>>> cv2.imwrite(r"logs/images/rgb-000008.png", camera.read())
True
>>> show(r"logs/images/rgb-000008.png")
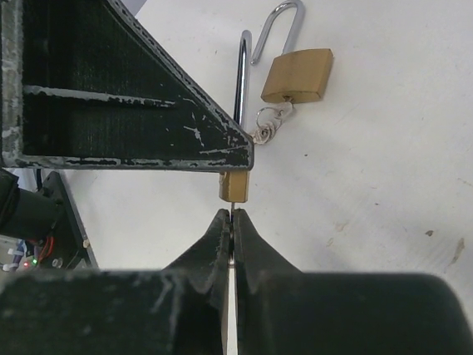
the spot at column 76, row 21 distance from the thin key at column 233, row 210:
8.9 cm
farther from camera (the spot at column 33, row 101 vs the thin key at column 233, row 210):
the thin key at column 233, row 210
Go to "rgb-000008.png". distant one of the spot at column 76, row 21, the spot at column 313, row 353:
the spot at column 76, row 21
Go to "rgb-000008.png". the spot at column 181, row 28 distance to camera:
46.2 cm
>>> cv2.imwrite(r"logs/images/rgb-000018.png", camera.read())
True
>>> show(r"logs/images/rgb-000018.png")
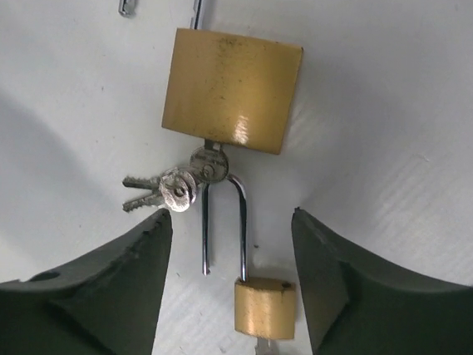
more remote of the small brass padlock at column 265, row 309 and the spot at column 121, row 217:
the spot at column 121, row 217
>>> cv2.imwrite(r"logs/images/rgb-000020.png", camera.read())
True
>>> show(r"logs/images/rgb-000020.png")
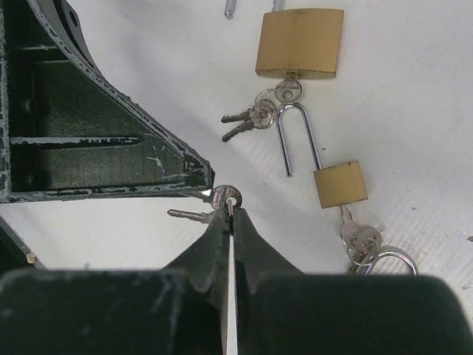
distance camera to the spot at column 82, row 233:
28.8 cm
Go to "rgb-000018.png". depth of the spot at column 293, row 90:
13.2 cm
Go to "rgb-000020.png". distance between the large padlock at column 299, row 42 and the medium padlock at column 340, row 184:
10.1 cm
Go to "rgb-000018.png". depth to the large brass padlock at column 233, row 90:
13.5 cm
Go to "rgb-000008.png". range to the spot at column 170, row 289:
3.3 cm
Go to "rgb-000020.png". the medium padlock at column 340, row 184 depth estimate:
20.9 cm
